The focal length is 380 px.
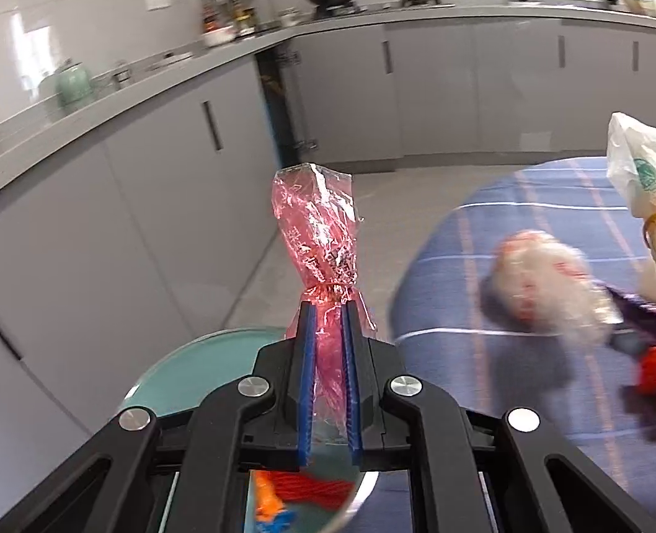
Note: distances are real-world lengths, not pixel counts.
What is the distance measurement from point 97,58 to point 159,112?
719 mm

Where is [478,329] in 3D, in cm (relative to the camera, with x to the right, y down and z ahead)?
(11.2, 4.9, 26.9)

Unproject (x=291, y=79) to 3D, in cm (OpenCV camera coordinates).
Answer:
(-17.0, -86.3, 162.2)

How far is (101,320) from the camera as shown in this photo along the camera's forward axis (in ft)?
2.10

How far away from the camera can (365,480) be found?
0.21 m

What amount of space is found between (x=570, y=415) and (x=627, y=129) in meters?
0.17

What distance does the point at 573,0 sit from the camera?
1430mm

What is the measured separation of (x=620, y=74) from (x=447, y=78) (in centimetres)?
88.4

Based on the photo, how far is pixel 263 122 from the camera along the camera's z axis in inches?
51.31

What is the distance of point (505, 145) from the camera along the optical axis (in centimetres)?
161.9

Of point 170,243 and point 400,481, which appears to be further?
point 170,243

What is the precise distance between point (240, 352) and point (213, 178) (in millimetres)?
778

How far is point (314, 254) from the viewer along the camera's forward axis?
0.511ft

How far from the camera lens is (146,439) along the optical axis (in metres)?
0.06

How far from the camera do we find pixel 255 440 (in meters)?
0.07

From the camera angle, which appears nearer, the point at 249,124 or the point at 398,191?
the point at 249,124

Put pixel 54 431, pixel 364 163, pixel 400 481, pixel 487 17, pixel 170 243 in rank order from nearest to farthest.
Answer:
pixel 400 481, pixel 54 431, pixel 170 243, pixel 487 17, pixel 364 163

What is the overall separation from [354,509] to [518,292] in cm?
18.4

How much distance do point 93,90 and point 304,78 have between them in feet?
3.15

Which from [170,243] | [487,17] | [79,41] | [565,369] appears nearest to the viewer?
[565,369]

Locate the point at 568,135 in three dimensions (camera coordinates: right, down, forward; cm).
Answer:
(116.5, -59.3, 149.4)

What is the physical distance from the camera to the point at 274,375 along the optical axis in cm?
9.0
